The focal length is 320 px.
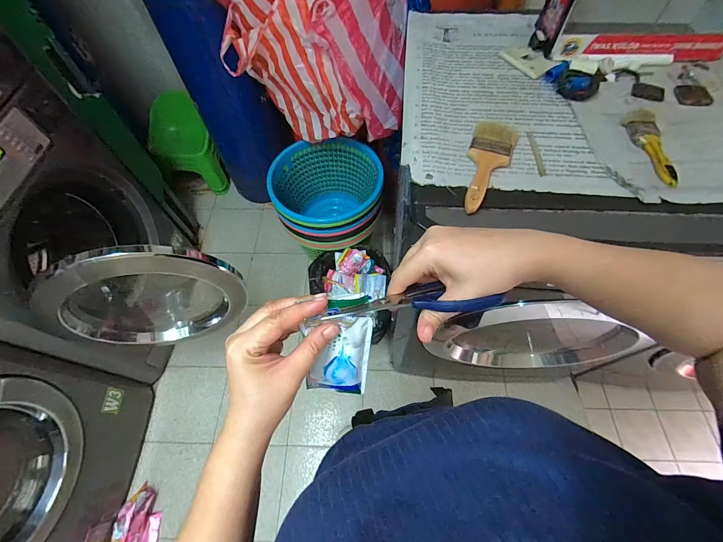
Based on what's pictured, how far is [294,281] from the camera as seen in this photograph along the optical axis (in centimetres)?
167.9

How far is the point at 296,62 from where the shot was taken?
1087 mm

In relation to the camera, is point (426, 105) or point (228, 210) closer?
point (426, 105)

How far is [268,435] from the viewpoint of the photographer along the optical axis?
286 mm

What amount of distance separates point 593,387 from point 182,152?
91.03 inches

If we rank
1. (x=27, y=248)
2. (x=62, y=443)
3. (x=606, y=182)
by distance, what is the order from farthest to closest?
(x=27, y=248) → (x=62, y=443) → (x=606, y=182)

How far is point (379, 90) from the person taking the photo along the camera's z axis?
95.9 cm

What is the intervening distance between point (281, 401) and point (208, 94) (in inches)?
57.51

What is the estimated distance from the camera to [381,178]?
4.131ft

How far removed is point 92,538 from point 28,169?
1.161 metres

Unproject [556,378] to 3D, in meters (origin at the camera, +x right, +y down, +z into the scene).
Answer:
(0.812, 0.448, 1.349)

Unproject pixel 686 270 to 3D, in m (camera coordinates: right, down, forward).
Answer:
(0.265, 0.000, 0.264)

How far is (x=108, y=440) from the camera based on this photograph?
1159 mm

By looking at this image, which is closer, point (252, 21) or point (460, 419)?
point (460, 419)

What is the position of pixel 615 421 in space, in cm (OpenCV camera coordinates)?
(112.3, 66.4, 143.0)

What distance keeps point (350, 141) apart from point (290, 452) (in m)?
1.276

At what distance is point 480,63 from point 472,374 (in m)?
1.120

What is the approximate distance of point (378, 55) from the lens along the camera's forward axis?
3.001 feet

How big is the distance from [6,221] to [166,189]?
0.738 metres

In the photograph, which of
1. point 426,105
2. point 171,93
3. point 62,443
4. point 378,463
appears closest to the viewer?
point 378,463

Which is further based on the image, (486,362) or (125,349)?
(125,349)

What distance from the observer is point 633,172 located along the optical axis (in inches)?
21.73

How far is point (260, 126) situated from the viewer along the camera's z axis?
1447 mm
